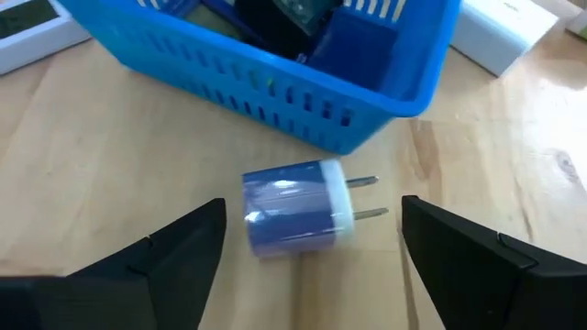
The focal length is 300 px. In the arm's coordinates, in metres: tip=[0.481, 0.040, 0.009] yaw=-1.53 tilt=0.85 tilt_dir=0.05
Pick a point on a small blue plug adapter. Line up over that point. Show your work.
Small blue plug adapter: at (295, 210)
Going straight down, the gripper lands at: (321, 212)
Offset right in the picture ≈ -0.009 m
Offset up in the picture ≈ -0.003 m
Picture right, in the arm's axes = (cos(yaw), sin(yaw)) = (cos(-1.53), sin(-1.53)) = (0.041, -0.999)
Picture up, in the arm's axes = (-sin(yaw), cos(yaw)) = (0.999, 0.041)
Move = offset right · picture right + offset up · picture up = -0.009 · (0.041, -0.999) + (-0.003) · (0.999, 0.041) = (-0.003, 0.009) m
Target = tip + move = (0.481, 0.040) + (-0.003, 0.009) = (0.478, 0.049) m
Length of the move = √((-0.003)² + 0.009²) = 0.009 m
Already lined up (within 0.02 m)? 0.009 < 0.02, so yes
